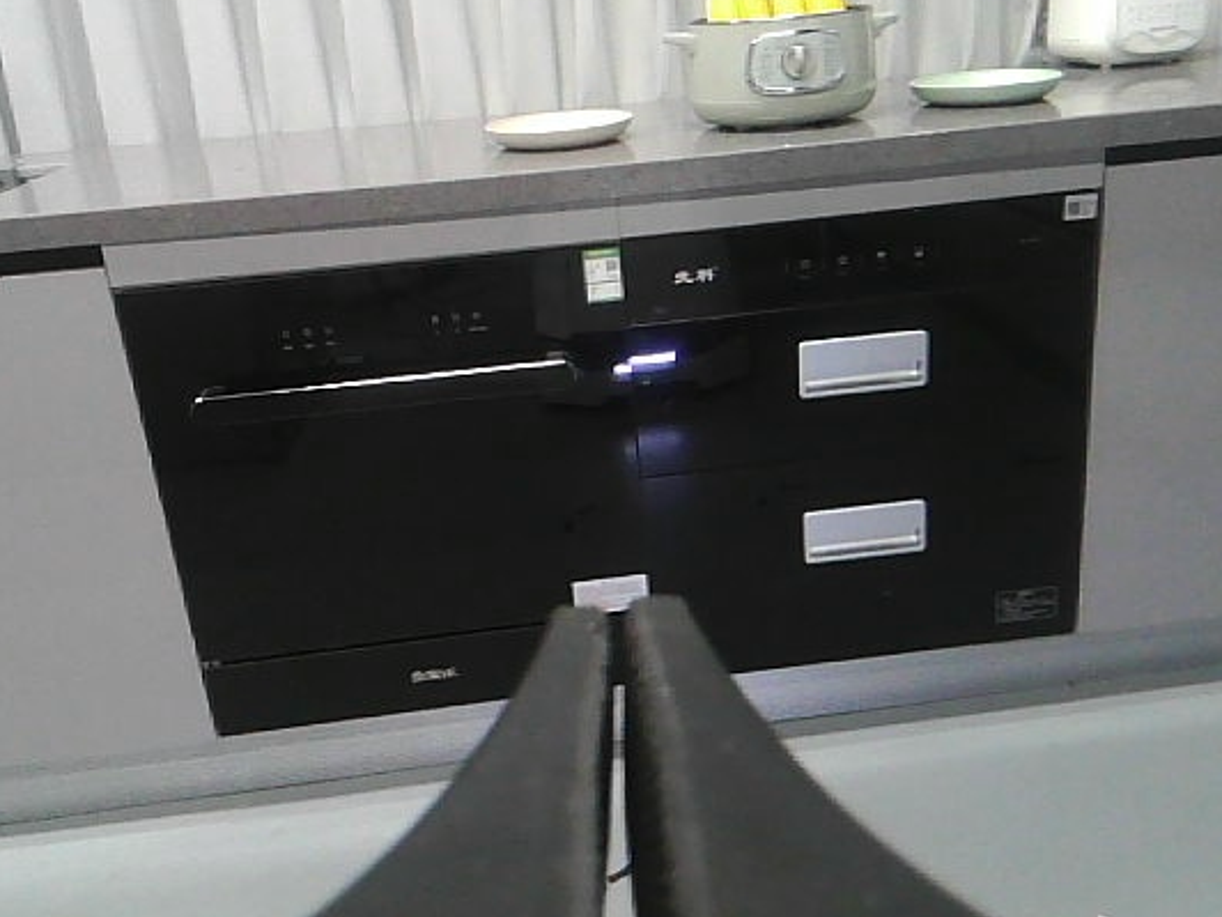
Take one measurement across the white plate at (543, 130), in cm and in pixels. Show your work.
Physical size: about 17.7 cm
Endpoints: (488, 134), (628, 125)
Apparent size = sqrt((628 - 488)^2 + (134 - 125)^2) = 140 px
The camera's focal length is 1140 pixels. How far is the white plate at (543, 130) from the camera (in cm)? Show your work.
Distance from the camera = focal length * physical size / apparent size = 1140 * 17.7 / 140 = 144.1 cm
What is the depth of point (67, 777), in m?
1.550
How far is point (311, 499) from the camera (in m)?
1.419
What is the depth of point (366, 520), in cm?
143.7
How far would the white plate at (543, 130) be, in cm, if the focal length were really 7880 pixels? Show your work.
Distance from the camera = focal length * physical size / apparent size = 7880 * 17.7 / 140 = 996.3 cm
